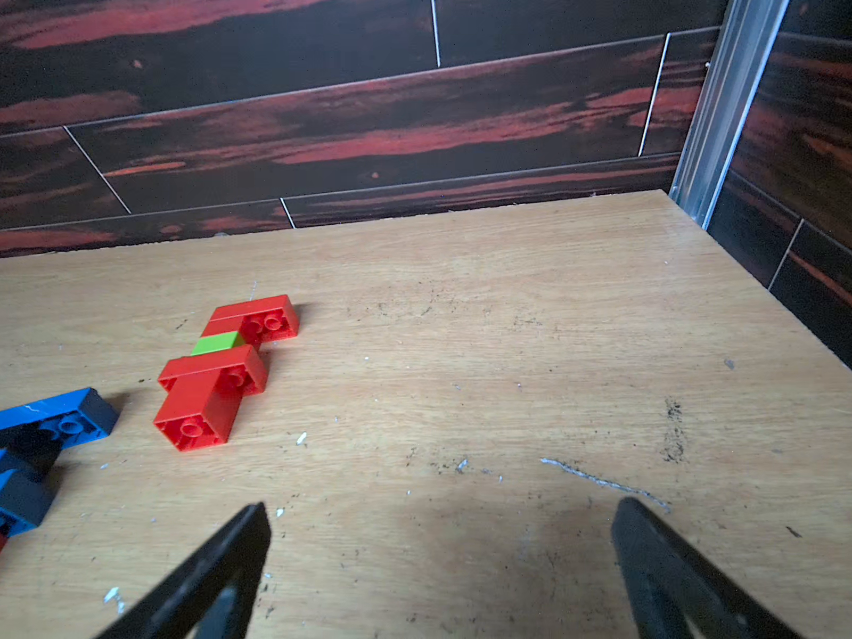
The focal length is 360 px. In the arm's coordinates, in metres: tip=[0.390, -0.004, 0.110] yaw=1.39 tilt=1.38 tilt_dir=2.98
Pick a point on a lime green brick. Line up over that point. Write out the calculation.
Lime green brick: at (218, 342)
Spot straight below the gripper: (460, 636)
Gap right in the image ≈ -0.175 m
Gap up in the image ≈ 0.160 m
Image right, in the arm's axes = (cos(yaw), sin(yaw)) = (cos(1.39), sin(1.39)) = (0.180, 0.984)
Image up, in the arm's axes = (-sin(yaw), cos(yaw)) = (-0.984, 0.180)
Move = gap right * image right + gap up * image up = -0.175 * (0.180, 0.984) + 0.160 * (-0.984, 0.180) = (-0.189, -0.143) m
New position = tip + move = (0.390, -0.004) + (-0.189, -0.143) = (0.201, -0.147) m
Length of the move = sqrt((-0.189)^2 + (-0.143)^2) = 0.237 m
Lined up to begin with (within 0.02 m)? 0.237 >= 0.02, so no
